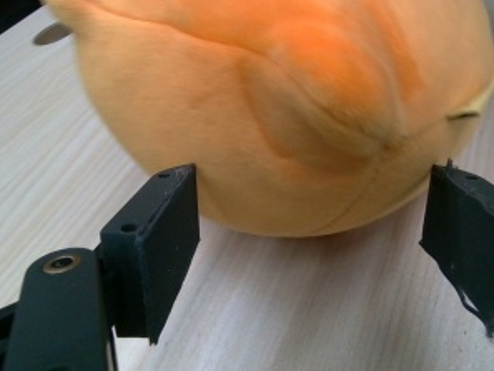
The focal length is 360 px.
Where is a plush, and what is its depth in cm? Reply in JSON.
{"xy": [301, 80], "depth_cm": 8.9}
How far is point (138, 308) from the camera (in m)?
0.069
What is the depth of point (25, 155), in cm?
23.0
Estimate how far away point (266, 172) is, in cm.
10.9
